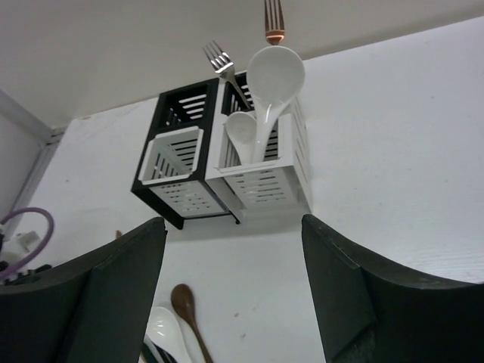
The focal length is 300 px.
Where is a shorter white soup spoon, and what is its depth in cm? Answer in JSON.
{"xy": [240, 132], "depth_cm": 39.2}
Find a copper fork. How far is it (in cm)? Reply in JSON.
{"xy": [272, 19], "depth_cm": 39.9}
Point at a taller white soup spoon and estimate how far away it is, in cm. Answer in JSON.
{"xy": [274, 76], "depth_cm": 33.7}
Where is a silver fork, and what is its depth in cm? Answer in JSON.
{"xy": [219, 57], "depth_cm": 43.0}
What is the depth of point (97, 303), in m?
0.081
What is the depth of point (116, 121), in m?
0.731
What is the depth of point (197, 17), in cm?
55.8
